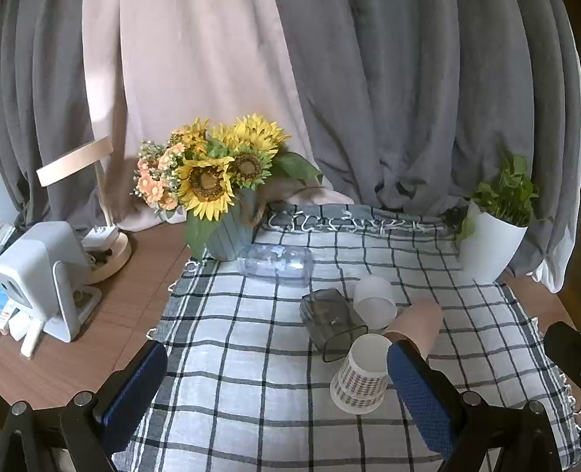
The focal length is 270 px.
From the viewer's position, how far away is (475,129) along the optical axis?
46.4 centimetres

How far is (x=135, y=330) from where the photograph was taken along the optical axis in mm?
380

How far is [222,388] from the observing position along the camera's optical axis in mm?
302

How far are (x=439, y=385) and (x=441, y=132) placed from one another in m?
0.517

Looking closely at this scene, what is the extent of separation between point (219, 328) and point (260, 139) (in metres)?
0.318

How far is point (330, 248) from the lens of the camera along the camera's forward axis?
0.566 meters

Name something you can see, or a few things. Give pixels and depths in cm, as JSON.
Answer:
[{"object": "wooden table", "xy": [114, 319], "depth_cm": 39.8}]

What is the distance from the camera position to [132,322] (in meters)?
0.396

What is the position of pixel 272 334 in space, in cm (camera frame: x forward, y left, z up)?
(37.9, 2.6, -14.6)

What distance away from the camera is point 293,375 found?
322mm

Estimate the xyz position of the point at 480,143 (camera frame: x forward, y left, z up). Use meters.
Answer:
(0.469, -0.429, 0.221)

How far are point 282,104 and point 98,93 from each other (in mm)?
451

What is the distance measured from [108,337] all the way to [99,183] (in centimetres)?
40.2

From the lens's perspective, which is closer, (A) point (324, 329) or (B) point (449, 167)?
(A) point (324, 329)

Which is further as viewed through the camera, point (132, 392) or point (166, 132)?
point (166, 132)

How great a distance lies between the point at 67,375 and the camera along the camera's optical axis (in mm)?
283

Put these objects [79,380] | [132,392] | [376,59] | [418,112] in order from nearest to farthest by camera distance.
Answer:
1. [132,392]
2. [79,380]
3. [376,59]
4. [418,112]

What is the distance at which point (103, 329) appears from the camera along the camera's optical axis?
0.375 metres
